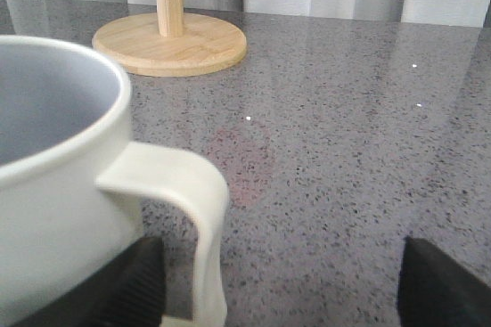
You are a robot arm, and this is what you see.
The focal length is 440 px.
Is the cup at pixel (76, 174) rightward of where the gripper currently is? Nope.
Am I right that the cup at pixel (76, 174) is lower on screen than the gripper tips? Nope.
